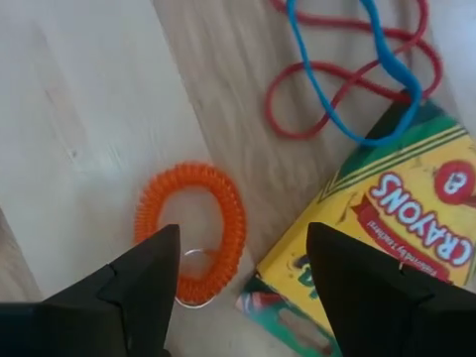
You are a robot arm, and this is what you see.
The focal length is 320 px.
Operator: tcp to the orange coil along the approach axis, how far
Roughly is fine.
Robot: 1 inch
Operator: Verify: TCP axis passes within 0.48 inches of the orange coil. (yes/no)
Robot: no
